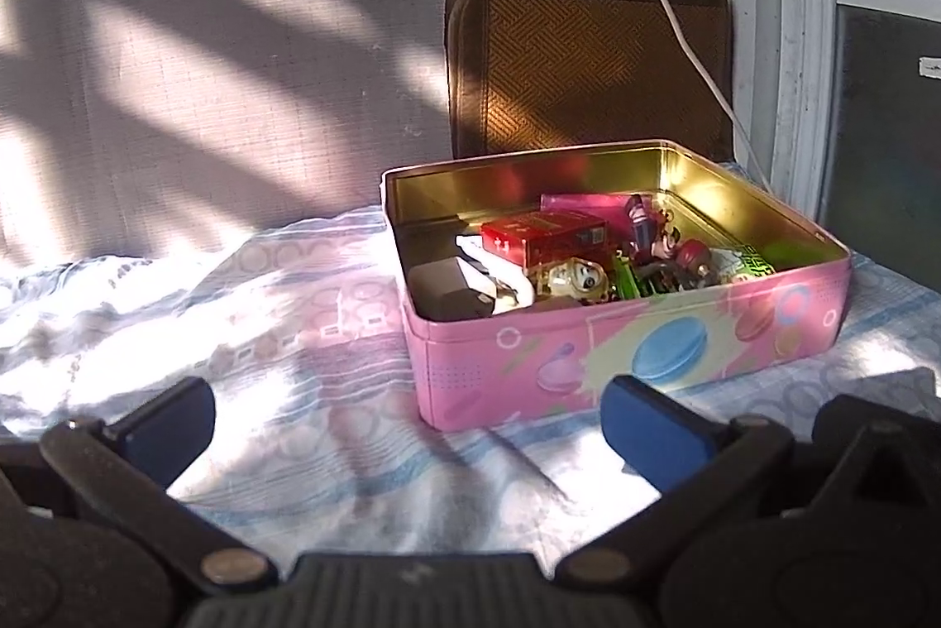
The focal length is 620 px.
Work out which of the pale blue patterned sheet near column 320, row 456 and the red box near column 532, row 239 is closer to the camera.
It's the pale blue patterned sheet.
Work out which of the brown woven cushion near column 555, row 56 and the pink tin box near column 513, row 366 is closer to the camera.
It's the pink tin box.
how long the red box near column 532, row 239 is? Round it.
Somewhere around 0.10 m.
